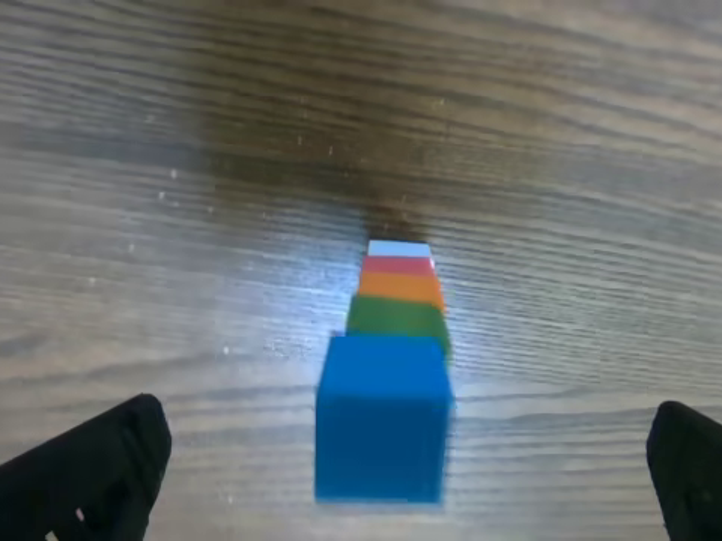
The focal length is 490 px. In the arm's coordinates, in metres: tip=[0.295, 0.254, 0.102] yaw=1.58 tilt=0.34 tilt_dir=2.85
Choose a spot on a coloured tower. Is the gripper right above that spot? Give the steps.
Coloured tower: pixel (400, 298)
Going straight down, the gripper lands at: (409, 408)
Offset right in the picture ≈ -0.001 m
Offset up in the picture ≈ 0.010 m
Picture right, in the arm's axes = (cos(yaw), sin(yaw)) = (cos(1.58), sin(1.58)) = (-0.009, 1.000)
Picture up, in the arm's axes = (-sin(yaw), cos(yaw)) = (-1.000, -0.009)
Move = offset right × picture right + offset up × picture up = -0.001 × (-0.009, 1.000) + 0.010 × (-1.000, -0.009) = (-0.010, -0.001) m
New position = tip + move = (0.295, 0.254) + (-0.010, -0.001) = (0.285, 0.253) m
Length of the move = √((-0.010)² + (-0.001)²) = 0.010 m
Lined up (within 0.02 m)? 0.010 < 0.02, so yes
